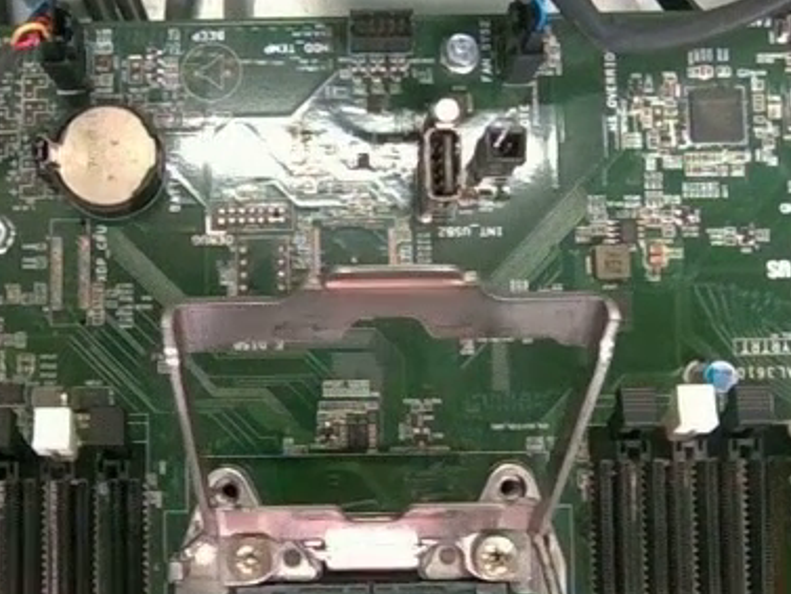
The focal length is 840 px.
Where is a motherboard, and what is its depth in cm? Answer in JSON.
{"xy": [762, 194], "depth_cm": 16.6}
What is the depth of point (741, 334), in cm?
16.5
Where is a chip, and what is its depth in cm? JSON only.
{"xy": [716, 105], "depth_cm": 16.7}
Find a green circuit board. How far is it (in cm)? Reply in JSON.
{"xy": [674, 189], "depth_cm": 16.7}
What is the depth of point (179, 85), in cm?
16.9
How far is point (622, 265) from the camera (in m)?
0.163
